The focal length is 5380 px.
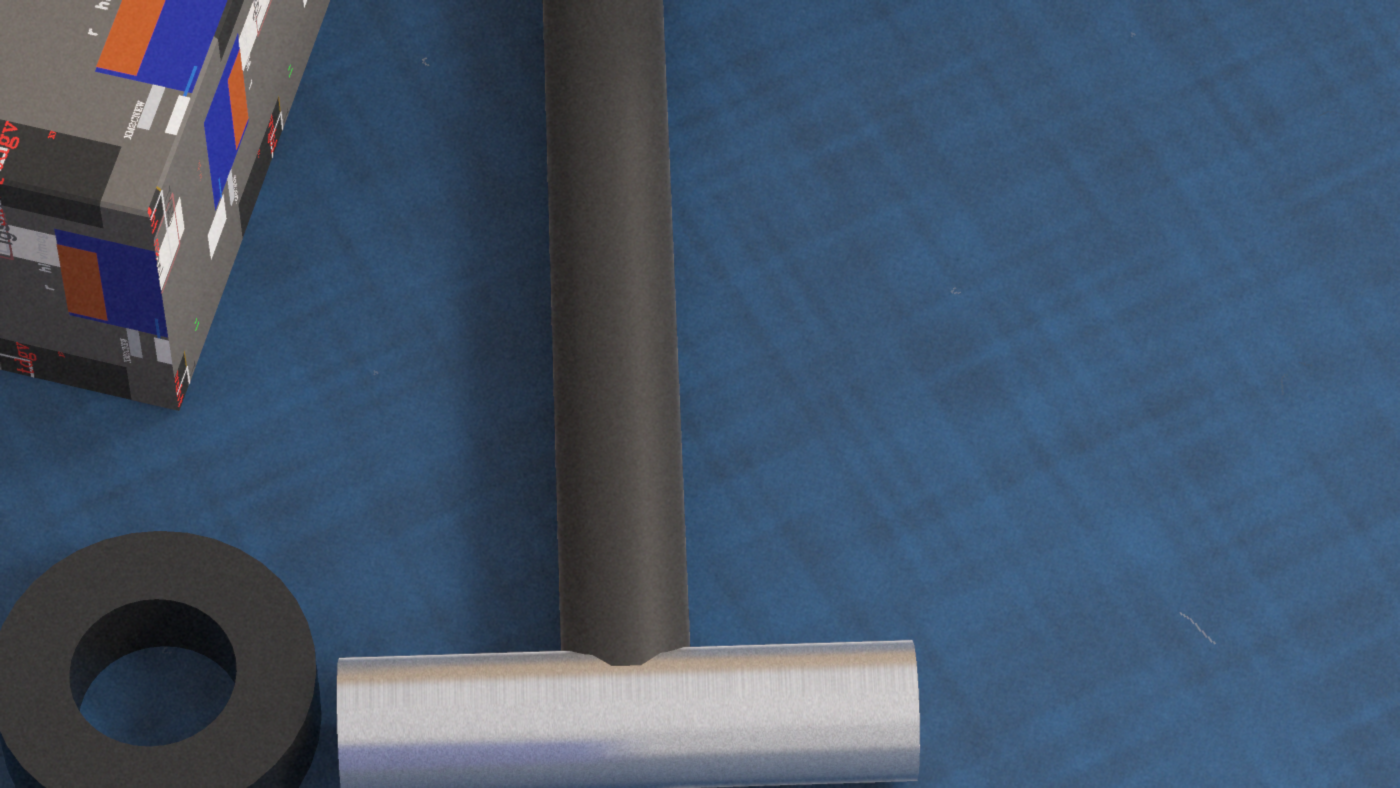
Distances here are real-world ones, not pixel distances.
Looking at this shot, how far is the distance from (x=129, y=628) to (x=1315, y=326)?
24.8 cm

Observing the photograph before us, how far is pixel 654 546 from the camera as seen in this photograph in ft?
3.41

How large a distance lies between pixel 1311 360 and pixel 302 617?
21.3 cm

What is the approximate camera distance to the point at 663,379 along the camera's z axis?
1.06 meters

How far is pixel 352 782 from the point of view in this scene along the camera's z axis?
40.18 inches

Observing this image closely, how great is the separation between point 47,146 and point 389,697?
4.88 inches

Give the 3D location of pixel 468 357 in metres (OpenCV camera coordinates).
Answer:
(-0.047, -0.007, 1.088)

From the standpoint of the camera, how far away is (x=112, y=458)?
107.6 centimetres

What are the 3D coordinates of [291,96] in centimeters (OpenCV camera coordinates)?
(-8.5, -6.2, 111.7)

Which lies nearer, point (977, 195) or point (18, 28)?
point (18, 28)

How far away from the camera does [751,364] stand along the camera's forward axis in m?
1.09

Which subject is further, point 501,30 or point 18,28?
point 501,30

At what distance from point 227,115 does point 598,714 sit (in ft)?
0.48

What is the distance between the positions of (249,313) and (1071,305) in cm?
16.7

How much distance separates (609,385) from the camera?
3.462ft

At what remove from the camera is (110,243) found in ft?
3.38

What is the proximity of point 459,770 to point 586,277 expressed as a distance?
4.31 inches

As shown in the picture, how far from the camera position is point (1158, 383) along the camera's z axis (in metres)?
1.09

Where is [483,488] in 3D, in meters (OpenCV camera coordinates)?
(-0.043, 0.019, 1.072)

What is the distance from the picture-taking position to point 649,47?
110.2 cm

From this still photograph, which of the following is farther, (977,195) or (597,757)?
(977,195)
